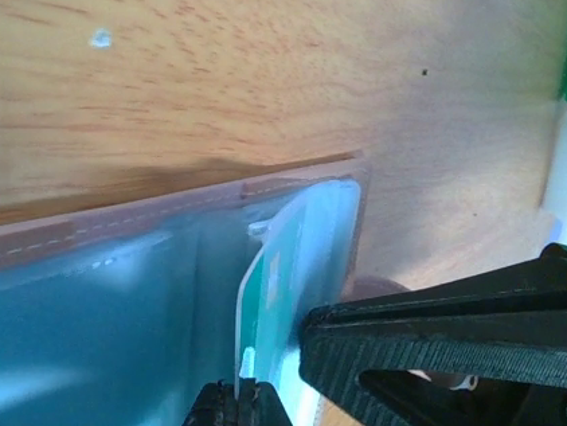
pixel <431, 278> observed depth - 268mm
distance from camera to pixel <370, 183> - 169mm
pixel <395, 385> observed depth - 143mm
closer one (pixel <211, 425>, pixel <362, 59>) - pixel <211, 425>
